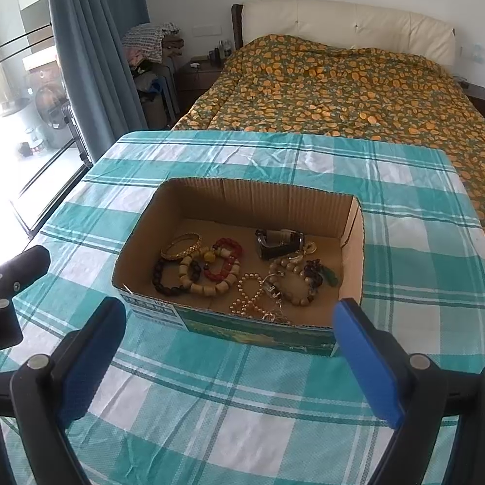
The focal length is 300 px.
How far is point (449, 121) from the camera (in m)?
1.24
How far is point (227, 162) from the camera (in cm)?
63.8
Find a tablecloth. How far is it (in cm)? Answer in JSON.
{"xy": [233, 415], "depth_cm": 28.6}
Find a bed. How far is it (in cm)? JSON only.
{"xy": [379, 98], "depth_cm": 146.9}
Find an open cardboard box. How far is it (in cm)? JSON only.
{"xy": [353, 242], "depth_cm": 36.2}
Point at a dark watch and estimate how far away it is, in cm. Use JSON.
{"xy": [279, 242], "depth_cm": 45.4}
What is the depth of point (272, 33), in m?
1.89
